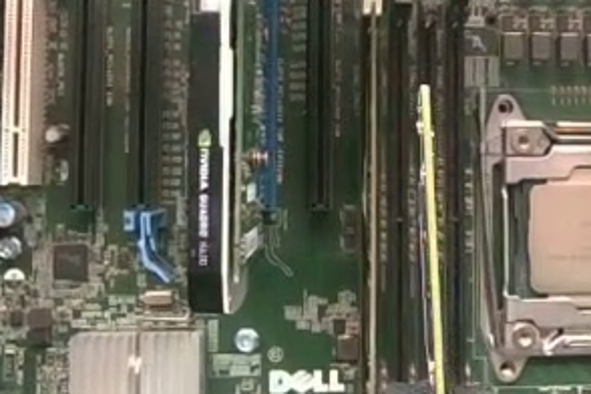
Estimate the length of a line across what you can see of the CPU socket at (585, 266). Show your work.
Real size ~ 8.3 cm
Opposite edges: (585, 123), (585, 354)
Apparent size = 354 - 123 = 231 px
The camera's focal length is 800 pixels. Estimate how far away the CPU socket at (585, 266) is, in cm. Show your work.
Depth = focal length * real size / apparent size = 800 * 8.3 / 231 = 28.7 cm
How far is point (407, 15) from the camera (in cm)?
28.2
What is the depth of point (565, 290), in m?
0.283
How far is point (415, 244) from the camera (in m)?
0.285
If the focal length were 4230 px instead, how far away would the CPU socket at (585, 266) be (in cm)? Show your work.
Depth = focal length * real size / apparent size = 4230 * 8.3 / 231 = 152.0 cm
